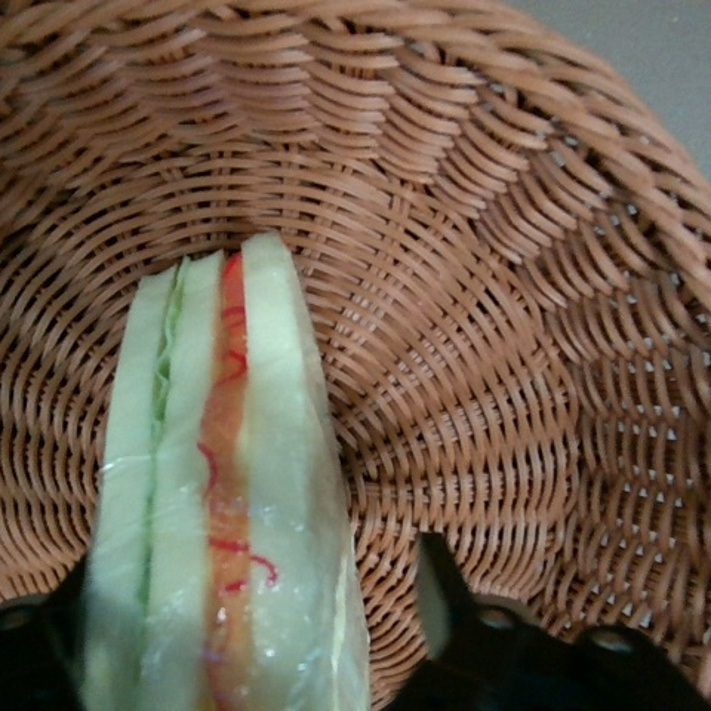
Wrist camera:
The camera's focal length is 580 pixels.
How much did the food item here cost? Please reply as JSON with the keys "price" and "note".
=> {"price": null, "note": "The photo doesn't show what it cost, so I can't tell."}
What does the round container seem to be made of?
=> It seems to be made of woven wicker or a similar wicker-like material.
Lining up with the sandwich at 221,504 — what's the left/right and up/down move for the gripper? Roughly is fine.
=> Adjust 9mm to the left and 30mm up.
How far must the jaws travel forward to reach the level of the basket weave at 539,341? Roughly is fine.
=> Looks like 25mm.
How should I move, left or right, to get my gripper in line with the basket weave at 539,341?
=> Right for the basket weave at 539,341.
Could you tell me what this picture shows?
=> A sandwich in clear wrapping is held between dark gripper jaws over a brown woven basket on a grey surface.
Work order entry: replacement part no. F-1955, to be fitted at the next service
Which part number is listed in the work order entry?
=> F-1955
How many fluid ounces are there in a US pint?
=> There are 16 US fluid ounces in a US pint.
